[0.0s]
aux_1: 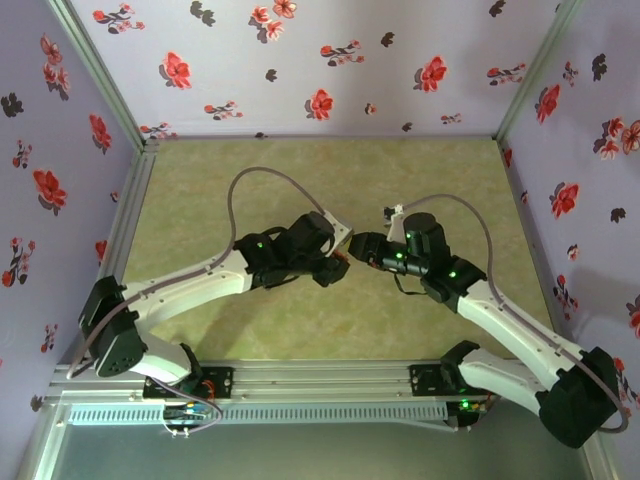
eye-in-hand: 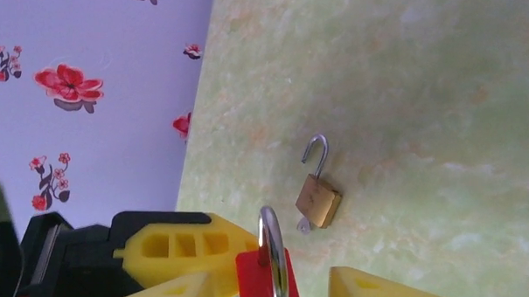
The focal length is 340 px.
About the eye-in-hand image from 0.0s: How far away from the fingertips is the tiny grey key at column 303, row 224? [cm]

29

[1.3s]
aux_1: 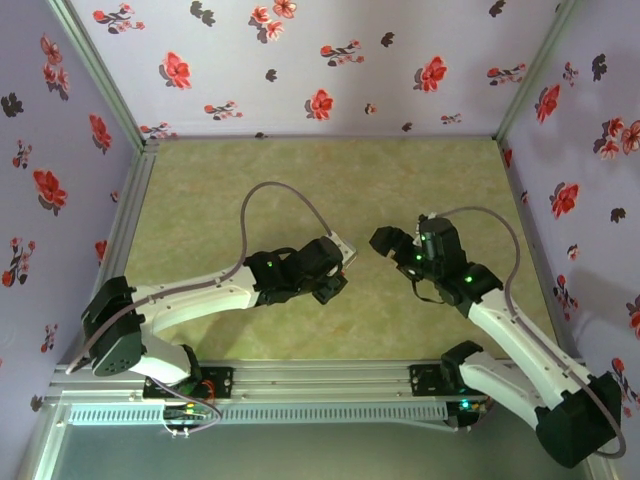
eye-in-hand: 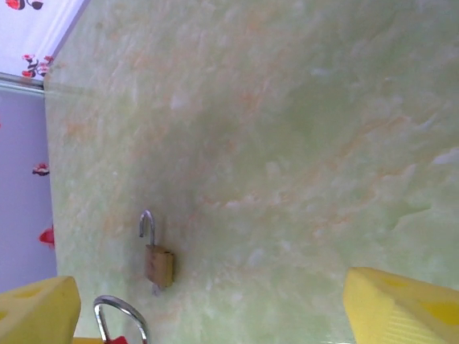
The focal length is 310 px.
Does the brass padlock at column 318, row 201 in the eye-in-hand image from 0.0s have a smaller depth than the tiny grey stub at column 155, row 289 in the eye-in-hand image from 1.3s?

Yes

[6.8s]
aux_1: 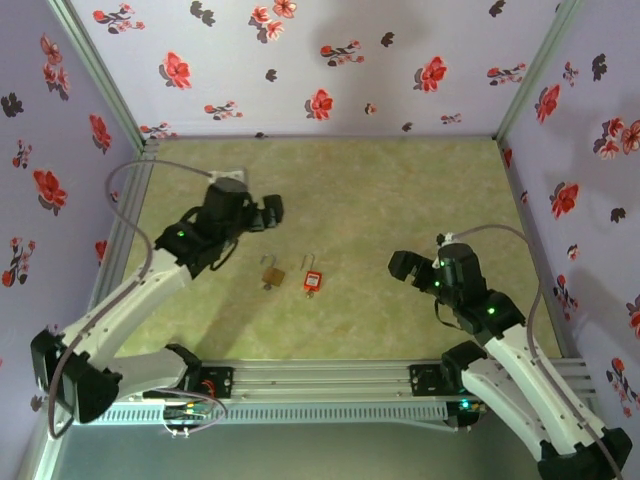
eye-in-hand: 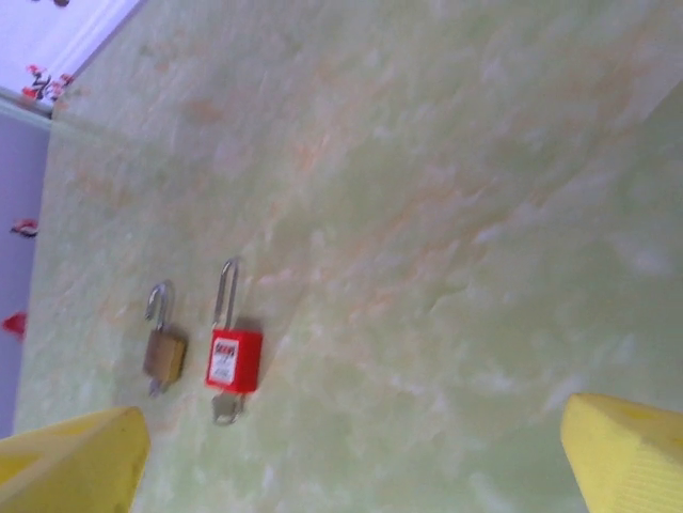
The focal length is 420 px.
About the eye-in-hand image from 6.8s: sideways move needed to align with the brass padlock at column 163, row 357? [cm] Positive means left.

+16

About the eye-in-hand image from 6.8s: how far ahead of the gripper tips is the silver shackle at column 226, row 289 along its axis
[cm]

25

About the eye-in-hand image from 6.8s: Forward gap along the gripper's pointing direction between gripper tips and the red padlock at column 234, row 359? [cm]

18

